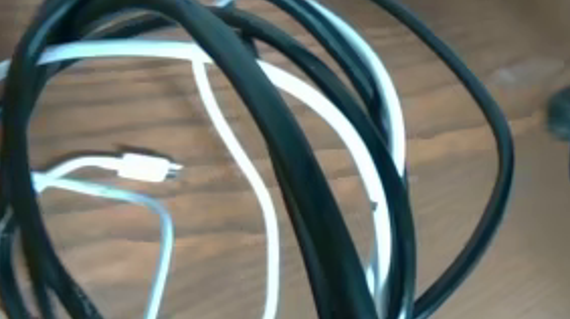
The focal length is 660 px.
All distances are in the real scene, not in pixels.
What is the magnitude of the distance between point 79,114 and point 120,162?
0.024 meters

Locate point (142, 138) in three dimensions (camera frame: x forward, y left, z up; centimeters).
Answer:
(28.3, 5.8, 0.8)

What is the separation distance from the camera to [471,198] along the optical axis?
1.275 feet

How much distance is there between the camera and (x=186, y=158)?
0.959ft

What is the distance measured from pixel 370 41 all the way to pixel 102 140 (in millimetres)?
163

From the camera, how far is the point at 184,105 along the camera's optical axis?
0.297 meters

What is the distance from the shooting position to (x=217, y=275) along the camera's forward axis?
28.9 centimetres

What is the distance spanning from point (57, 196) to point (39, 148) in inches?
0.76

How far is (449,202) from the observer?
377mm

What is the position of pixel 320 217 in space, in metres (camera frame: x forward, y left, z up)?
(0.092, -0.005, -0.008)

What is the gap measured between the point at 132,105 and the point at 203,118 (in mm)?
32

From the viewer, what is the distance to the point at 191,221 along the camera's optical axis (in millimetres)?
288

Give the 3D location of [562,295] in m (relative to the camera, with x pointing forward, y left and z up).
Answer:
(0.422, -0.188, -0.092)

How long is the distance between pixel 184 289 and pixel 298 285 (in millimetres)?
57

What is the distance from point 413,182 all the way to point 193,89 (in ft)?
0.446

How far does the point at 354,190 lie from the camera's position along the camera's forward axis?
336 millimetres

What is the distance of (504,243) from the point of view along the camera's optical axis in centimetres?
39.8

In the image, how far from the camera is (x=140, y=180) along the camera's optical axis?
279 mm
